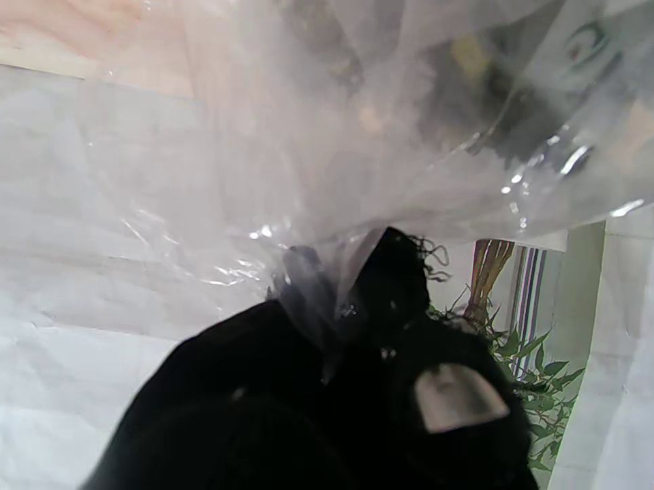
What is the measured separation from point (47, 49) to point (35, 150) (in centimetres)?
11.8

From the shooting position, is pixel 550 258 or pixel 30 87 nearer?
pixel 30 87

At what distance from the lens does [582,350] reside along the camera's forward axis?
0.444m

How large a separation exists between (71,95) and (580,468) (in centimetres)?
69.6

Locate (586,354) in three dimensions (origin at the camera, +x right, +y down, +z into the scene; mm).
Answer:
(306, 130, 444)

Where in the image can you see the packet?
(424, 115)

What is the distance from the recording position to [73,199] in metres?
0.377

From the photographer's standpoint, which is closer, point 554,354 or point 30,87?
point 30,87

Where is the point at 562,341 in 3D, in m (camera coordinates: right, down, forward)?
(0.278, 0.115, 0.445)

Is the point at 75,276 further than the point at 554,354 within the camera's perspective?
No

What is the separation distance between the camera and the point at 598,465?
0.442m

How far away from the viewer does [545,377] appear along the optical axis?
1.457 feet

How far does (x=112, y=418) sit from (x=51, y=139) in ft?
0.985

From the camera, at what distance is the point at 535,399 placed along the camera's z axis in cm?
44.5

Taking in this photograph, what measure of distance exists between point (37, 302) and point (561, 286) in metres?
0.584

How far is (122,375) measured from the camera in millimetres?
390

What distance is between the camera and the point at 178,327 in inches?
15.65

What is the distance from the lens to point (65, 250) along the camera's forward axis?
37.8 centimetres
